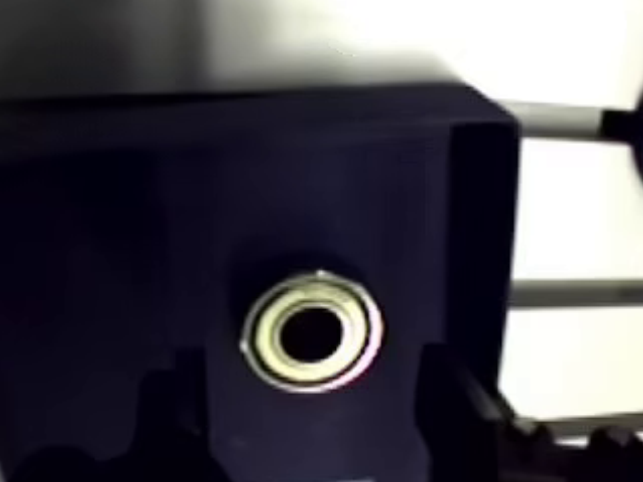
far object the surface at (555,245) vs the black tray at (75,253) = The surface at (555,245)
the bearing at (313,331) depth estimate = 7 inches
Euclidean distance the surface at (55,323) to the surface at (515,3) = 5 inches
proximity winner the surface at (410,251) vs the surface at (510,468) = The surface at (510,468)
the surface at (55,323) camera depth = 7 inches
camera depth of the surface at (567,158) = 8 inches
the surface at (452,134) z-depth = 7 inches
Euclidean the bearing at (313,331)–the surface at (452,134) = 2 inches
